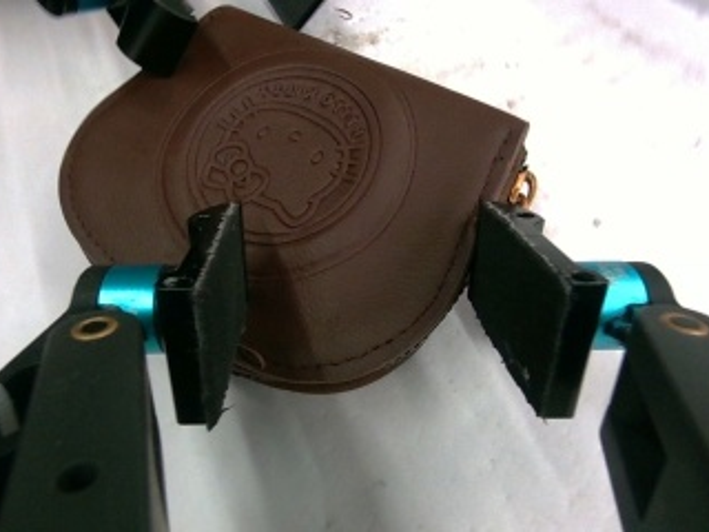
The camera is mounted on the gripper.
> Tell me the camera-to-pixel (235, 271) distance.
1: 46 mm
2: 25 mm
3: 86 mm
3
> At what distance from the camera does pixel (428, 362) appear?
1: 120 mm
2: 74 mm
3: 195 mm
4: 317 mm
1
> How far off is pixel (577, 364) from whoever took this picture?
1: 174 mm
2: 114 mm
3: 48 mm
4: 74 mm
4
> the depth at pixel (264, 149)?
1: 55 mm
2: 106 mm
2
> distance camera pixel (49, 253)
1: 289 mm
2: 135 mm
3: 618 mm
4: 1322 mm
2
